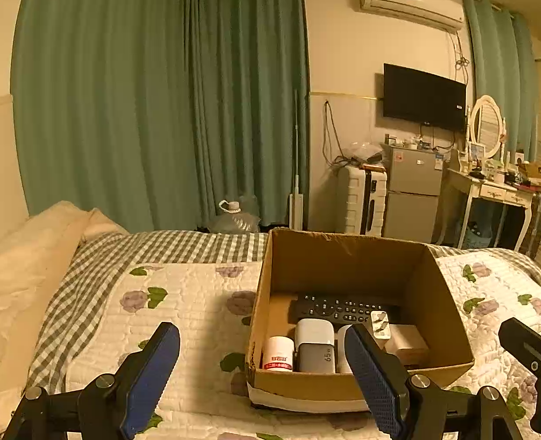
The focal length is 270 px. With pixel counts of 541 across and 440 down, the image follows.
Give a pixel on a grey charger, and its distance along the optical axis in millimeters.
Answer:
(316, 355), 258 millimeters

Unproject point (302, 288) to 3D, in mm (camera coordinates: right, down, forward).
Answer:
(46, 97, 376)

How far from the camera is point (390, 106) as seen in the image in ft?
5.78

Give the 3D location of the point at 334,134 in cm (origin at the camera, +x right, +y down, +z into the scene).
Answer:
(48.4, -66.2, 196.7)

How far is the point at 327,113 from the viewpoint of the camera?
6.317 ft

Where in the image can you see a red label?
[278,353]

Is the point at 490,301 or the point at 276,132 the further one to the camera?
the point at 276,132

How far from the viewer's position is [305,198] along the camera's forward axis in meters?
2.19

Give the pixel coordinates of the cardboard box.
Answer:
(315,384)

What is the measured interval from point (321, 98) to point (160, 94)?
115.0 centimetres

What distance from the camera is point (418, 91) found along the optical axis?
1.67 metres

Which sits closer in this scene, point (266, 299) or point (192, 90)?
point (266, 299)

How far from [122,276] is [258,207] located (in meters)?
1.78

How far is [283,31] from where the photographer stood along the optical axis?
1763 millimetres

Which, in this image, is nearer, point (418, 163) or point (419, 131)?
point (418, 163)

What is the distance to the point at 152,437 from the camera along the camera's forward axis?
165 millimetres

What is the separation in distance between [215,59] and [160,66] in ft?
1.99

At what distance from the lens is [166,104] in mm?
1597

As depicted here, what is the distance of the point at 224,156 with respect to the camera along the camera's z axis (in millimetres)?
2170

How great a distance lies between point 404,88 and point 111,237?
206.0cm
